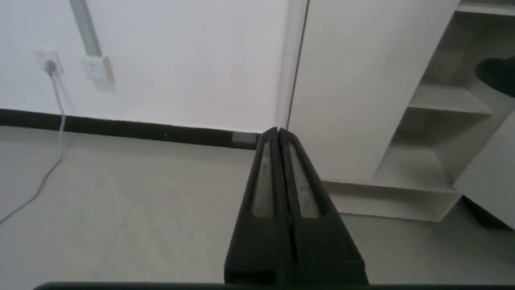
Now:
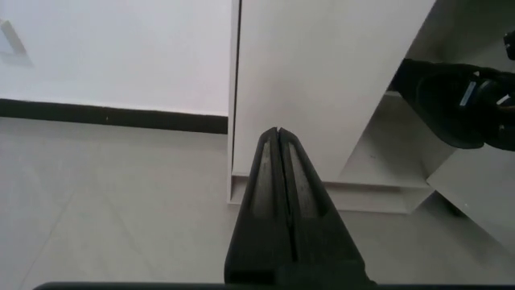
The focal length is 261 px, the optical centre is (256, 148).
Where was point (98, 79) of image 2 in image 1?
[166, 101]
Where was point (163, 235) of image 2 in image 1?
[219, 230]
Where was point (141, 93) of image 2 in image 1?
[199, 113]
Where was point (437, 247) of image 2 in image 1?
[469, 252]
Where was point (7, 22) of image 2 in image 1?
[107, 56]
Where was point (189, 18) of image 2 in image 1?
[246, 52]
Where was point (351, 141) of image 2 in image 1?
[384, 144]
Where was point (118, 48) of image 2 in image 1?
[187, 76]
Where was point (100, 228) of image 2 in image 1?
[165, 222]
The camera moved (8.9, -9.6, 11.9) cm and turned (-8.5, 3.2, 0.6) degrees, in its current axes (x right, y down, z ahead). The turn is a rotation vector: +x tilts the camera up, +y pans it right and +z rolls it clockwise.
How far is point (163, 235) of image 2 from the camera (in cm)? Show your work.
Match in image 1: (219, 230)
Lens distortion: small
With the camera's turn undone = (219, 230) rotated by (8.5, -3.2, -0.6) degrees = (206, 190)
Disparity in y = 190 − 235 = -45 px
Pixels from centre = 190 − 148 = 42 px
Depth = (focal length × move down − pixels from centre × move ahead) ÷ disparity = (261 × (-9.6) − 42 × 11.9) ÷ (-45) = (-2505.6 − 499.8) ÷ (-45) = -3005.4 ÷ (-45) = 66.8 cm
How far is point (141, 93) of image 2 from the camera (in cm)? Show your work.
Match in image 1: (199, 113)
Lens distortion: small
With the camera's turn undone = (199, 113) rotated by (8.5, -3.2, -0.6) degrees = (181, 72)
Disparity in x = 181 − 141 = 40 px
Pixels from centre = 181 − 256 = -75 px
Depth = (focal length × move right − pixels from centre × move ahead) ÷ disparity = (261 × 8.9 − (-75) × 11.9) ÷ 40 = (2322.9 − (-892.5)) ÷ 40 = 3215.4 ÷ 40 = 80.4 cm
